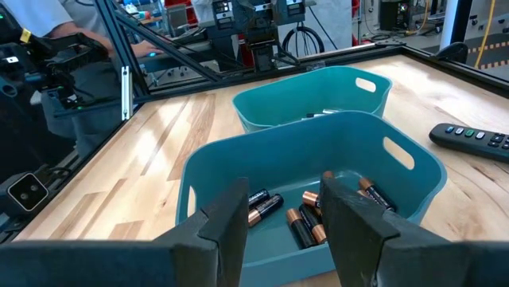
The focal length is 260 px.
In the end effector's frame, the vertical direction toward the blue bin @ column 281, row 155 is down.
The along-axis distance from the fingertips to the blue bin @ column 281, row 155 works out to 0.181 m.
